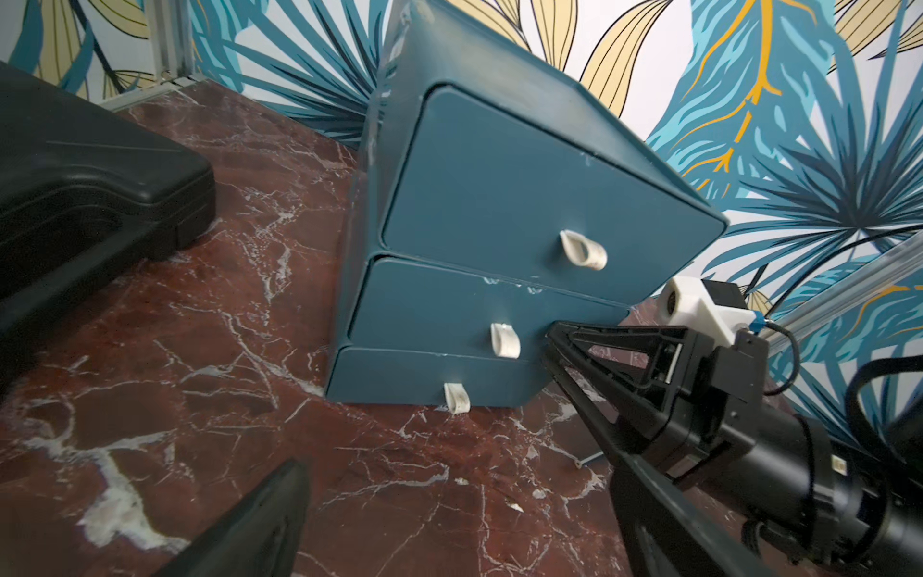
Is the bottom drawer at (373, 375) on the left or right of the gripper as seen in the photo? Left, as far as I can tell.
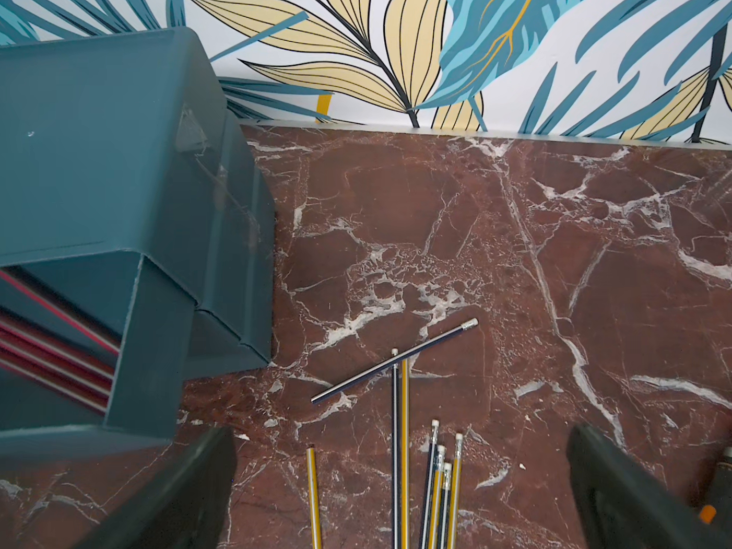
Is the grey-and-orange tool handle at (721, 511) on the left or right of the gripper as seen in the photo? Right, as far as I can tell.
